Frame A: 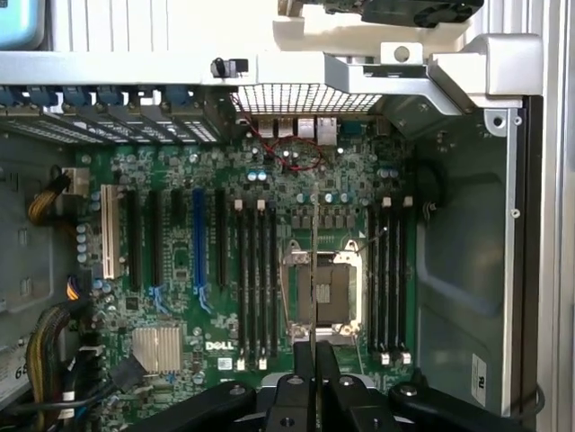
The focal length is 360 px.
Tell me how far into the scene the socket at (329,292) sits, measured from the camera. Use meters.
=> 0.347 m
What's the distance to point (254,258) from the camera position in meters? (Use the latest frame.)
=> 0.340 m
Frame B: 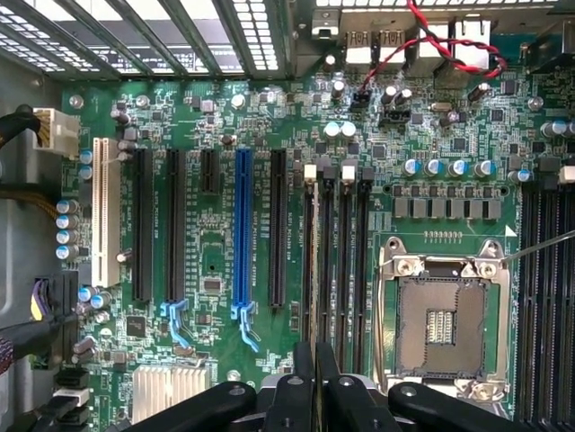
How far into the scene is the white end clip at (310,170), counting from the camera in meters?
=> 0.191 m
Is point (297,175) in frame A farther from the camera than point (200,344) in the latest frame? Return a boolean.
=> True
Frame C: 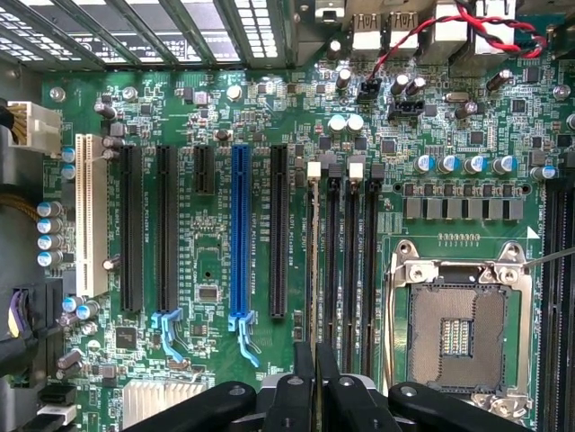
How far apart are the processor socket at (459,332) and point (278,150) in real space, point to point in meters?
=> 0.138 m
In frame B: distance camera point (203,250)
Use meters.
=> 0.215 m
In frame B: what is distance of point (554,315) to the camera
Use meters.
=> 0.203 m
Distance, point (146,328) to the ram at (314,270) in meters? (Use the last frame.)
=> 0.101 m
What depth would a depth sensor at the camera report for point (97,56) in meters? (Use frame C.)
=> 0.195 m
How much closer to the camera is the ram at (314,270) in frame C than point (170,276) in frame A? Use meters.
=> 0.149 m
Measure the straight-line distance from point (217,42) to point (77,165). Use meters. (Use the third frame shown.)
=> 0.097 m
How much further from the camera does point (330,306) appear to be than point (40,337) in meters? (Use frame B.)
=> 0.049 m
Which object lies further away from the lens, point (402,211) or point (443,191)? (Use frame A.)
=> Point (402,211)
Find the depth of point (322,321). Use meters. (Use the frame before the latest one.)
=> 0.210 m
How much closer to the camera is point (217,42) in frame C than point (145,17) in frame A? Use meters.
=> 0.171 m
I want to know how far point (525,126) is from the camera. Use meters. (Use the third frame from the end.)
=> 0.192 m
